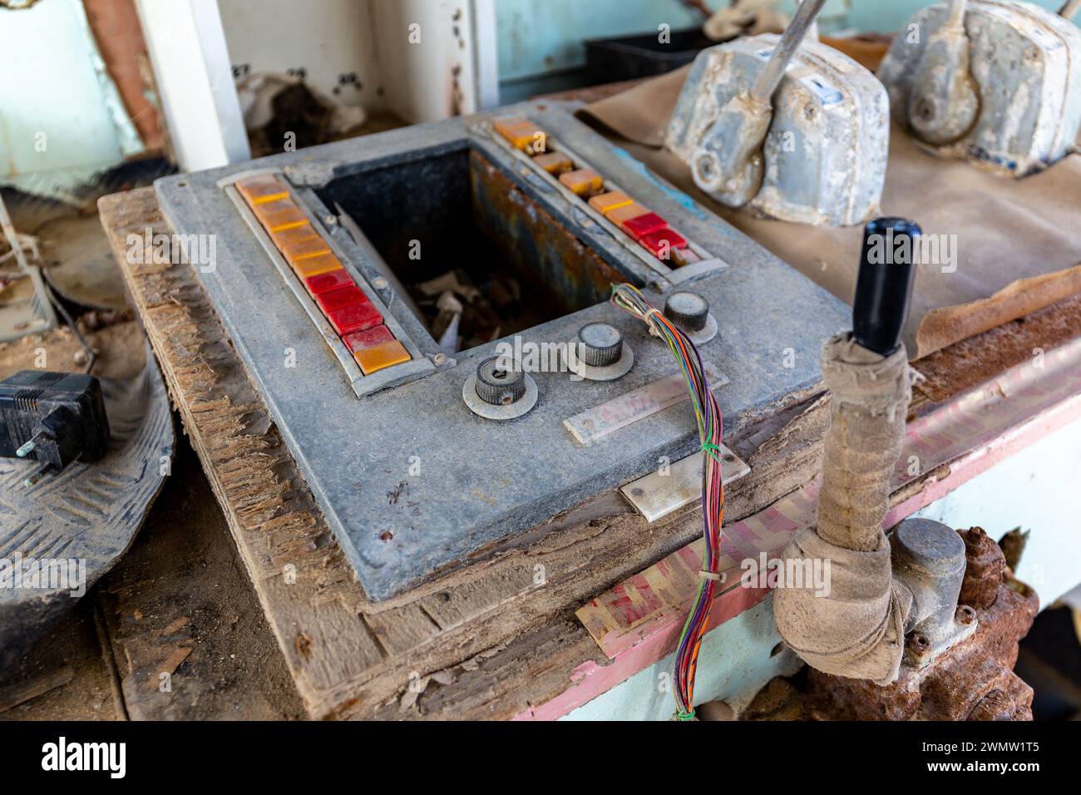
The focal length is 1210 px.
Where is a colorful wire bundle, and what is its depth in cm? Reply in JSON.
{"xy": [709, 486], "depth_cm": 64.5}
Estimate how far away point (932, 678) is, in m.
0.755
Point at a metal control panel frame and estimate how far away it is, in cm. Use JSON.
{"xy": [421, 421], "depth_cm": 68.0}
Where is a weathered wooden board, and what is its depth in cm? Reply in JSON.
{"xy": [439, 610], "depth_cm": 61.8}
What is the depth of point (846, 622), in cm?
62.7
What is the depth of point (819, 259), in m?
0.852
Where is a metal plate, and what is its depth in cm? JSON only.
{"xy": [679, 485], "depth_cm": 67.5}
